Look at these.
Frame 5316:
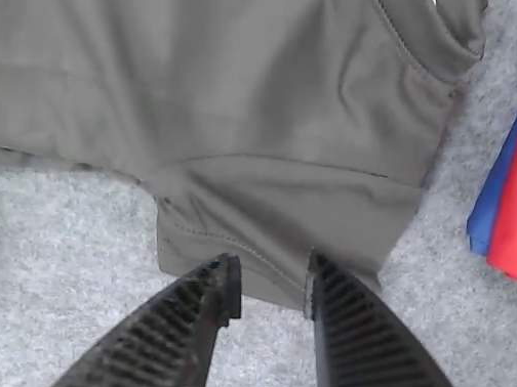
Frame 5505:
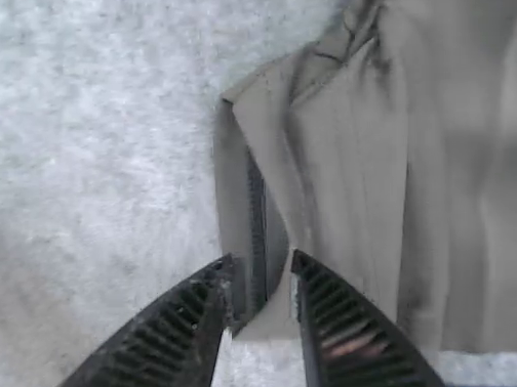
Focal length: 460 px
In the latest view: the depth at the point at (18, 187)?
173 millimetres or so.
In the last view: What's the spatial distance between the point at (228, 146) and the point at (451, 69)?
It comes to 78 millimetres.
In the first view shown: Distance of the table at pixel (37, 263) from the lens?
Estimated at 255 millimetres.
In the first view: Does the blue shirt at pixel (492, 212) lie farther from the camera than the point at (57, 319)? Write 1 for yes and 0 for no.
0
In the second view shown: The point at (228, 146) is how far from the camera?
Roughly 162 millimetres from the viewpoint.
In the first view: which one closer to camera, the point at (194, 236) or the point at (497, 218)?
Going with the point at (497, 218).
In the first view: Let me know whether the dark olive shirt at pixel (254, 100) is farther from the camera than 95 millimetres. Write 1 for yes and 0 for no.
1
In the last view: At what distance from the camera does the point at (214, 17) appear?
148 millimetres, roughly.
